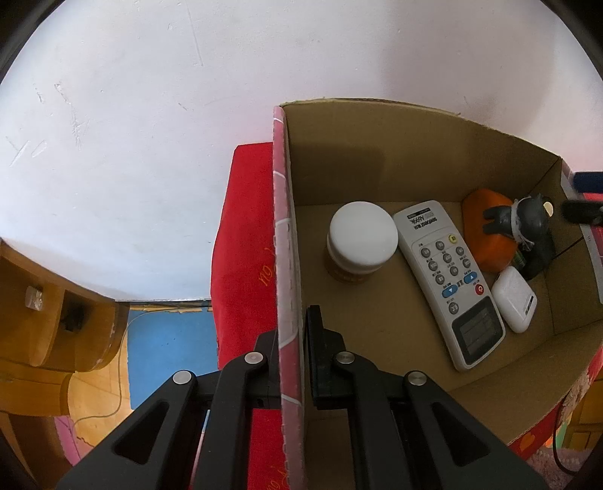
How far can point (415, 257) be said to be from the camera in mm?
154

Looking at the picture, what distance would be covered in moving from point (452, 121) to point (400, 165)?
5.5 centimetres

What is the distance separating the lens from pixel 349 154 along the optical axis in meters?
0.144

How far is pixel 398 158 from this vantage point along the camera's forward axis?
14.7cm

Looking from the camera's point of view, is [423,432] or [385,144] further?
[385,144]

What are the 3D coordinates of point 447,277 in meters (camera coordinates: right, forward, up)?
(0.108, 0.147, -0.017)

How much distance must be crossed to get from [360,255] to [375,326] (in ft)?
0.202

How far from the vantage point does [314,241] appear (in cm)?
17.9

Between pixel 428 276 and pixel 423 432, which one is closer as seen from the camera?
pixel 423 432

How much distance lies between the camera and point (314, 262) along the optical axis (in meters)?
0.172

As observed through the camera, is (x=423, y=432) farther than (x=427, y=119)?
No

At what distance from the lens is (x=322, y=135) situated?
0.130 meters

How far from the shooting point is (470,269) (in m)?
0.148

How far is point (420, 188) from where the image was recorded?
0.574 ft

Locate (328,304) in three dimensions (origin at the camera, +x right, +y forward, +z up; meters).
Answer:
(0.019, 0.159, -0.035)

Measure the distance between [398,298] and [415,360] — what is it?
0.163ft

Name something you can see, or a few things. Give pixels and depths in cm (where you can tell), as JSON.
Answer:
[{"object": "grey figurine", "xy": [527, 222]}, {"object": "grey remote control", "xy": [448, 279], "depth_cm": 14.6}, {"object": "white-capped jar", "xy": [362, 237], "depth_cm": 12.7}, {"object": "orange pouch", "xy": [486, 233]}, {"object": "white earbud case", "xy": [514, 297]}, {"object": "open cardboard box", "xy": [287, 226]}]

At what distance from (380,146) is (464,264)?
0.110 metres
